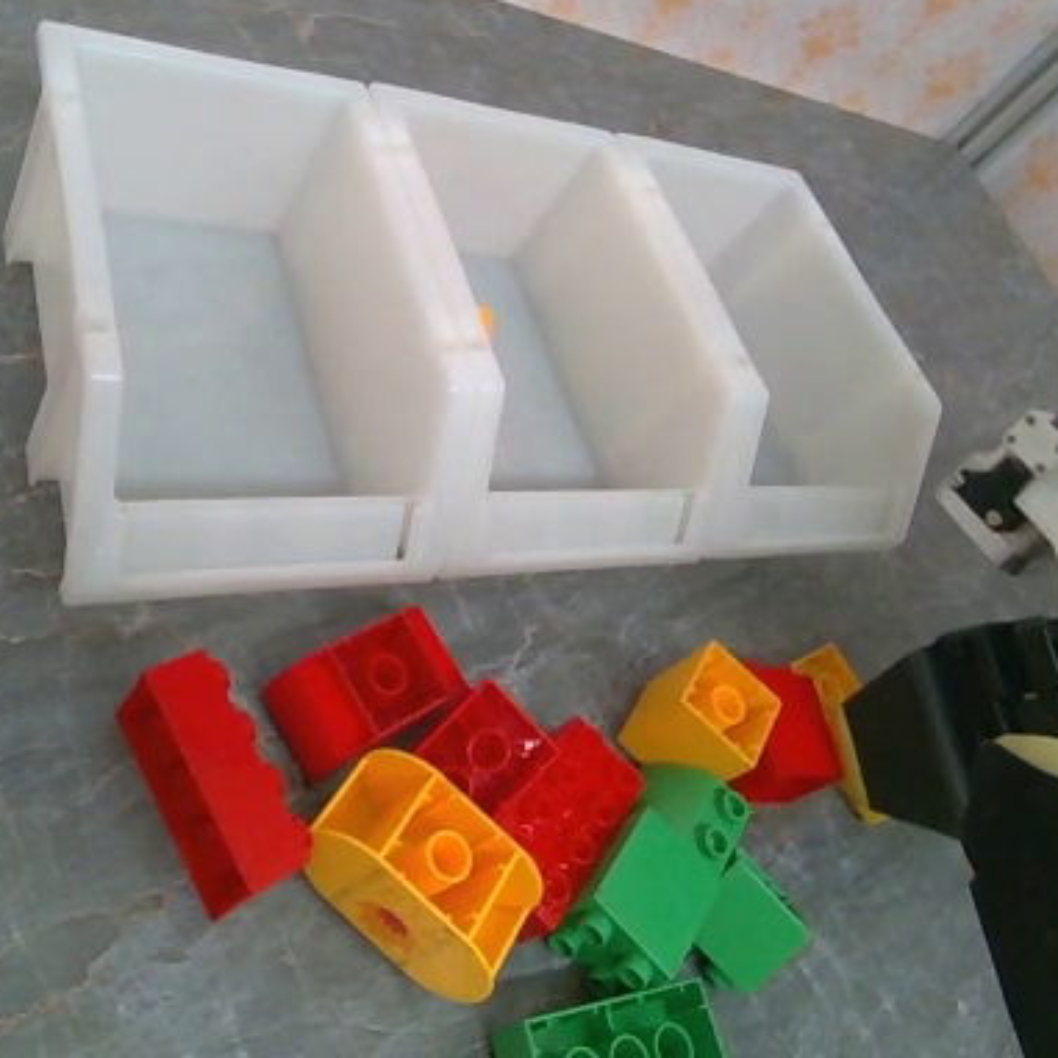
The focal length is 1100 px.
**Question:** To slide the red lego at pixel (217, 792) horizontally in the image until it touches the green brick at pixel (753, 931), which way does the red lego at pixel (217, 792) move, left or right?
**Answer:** right

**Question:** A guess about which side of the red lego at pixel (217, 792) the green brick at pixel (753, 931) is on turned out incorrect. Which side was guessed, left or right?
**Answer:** left

